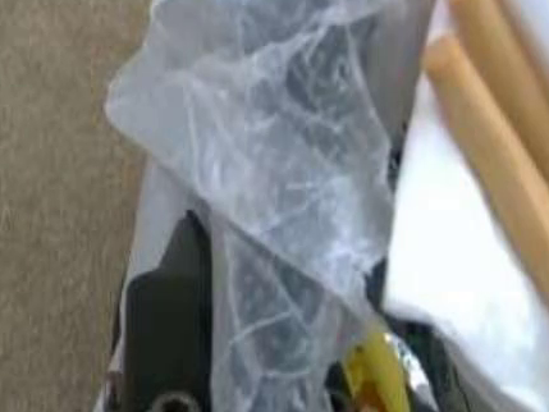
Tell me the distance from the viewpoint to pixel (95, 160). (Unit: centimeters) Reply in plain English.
Maybe 42.6 cm.

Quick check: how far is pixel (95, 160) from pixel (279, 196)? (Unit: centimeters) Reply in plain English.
Best guess: 33.9 cm.

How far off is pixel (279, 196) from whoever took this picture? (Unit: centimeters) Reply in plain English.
Pixel (279, 196) sits about 11.2 cm away.

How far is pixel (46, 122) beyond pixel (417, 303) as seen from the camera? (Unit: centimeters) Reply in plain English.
The gap is 31.5 cm.

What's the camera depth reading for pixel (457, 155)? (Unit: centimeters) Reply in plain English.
About 10.8 cm from the camera.

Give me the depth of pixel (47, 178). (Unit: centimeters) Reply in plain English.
Roughly 40.9 cm.

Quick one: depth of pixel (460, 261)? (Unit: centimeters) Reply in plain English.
Close to 10.6 cm.

